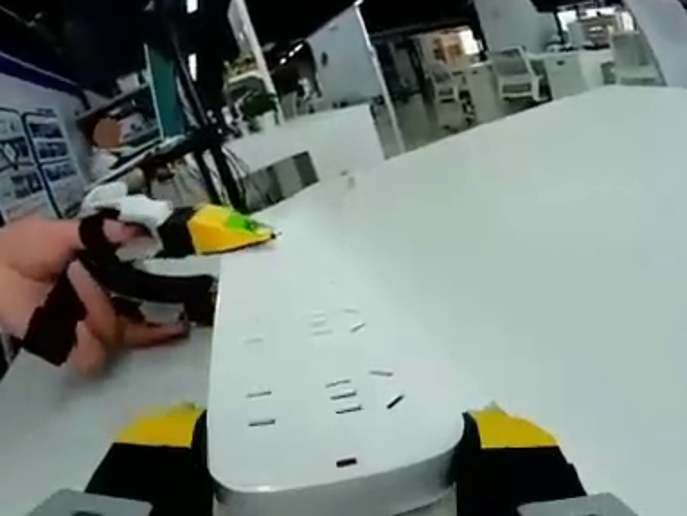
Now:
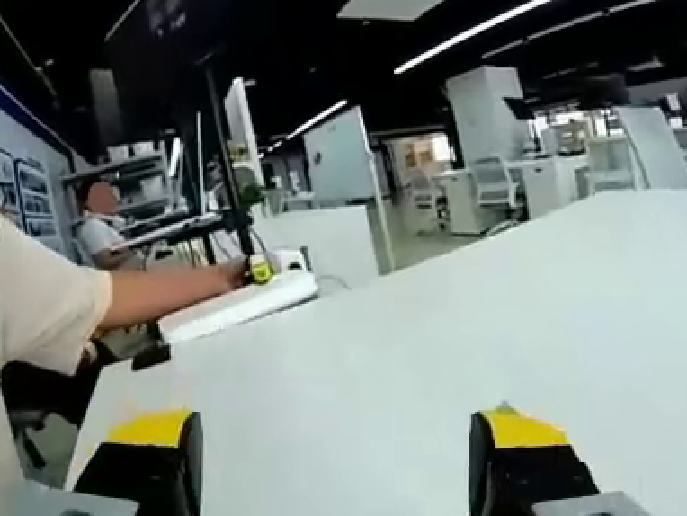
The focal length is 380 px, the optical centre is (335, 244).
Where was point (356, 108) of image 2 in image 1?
[355, 9]
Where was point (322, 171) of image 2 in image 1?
[330, 73]
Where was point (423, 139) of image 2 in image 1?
[448, 33]
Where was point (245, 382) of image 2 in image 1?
hidden
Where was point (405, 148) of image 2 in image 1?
[432, 42]
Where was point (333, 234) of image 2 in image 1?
[337, 136]
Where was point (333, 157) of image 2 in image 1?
[339, 58]
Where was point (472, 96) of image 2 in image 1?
out of view
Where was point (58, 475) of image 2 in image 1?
hidden
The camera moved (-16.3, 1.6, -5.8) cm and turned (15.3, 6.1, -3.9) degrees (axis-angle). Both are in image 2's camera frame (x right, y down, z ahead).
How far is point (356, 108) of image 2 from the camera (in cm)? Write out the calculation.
In image 1: (355, 9)
Lens distortion: too large to triangulate
Estimated depth ≈ 230.9 cm
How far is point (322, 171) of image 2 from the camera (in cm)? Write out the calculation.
In image 1: (330, 73)
Lens distortion: too large to triangulate
Estimated depth ≈ 287.2 cm
